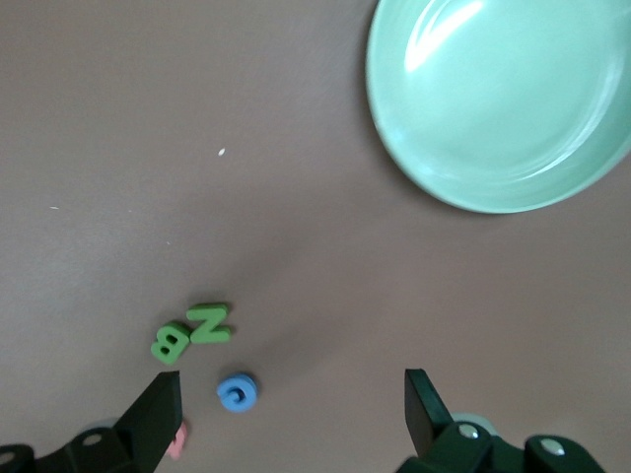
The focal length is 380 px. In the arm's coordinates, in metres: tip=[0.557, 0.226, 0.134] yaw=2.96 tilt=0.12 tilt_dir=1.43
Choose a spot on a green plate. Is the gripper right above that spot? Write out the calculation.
Green plate: pixel (500, 98)
Where the gripper would land: (301, 270)
Gap right in the picture: about 0.147 m
Gap up in the picture: about 0.131 m
Picture right, in the arm's axes = (cos(yaw), sin(yaw)) = (cos(2.96), sin(2.96)) = (-0.984, 0.181)
Picture up, in the arm's axes = (-sin(yaw), cos(yaw)) = (-0.181, -0.984)
Move = gap right * picture right + gap up * picture up = 0.147 * (-0.984, 0.181) + 0.131 * (-0.181, -0.984) = (-0.168, -0.102) m
New position = tip + move = (0.557, 0.226) + (-0.168, -0.102) = (0.389, 0.124) m
Distance to move = sqrt((-0.168)^2 + (-0.102)^2) = 0.197 m
Lined up (within 0.02 m)? 0.197 >= 0.02, so no
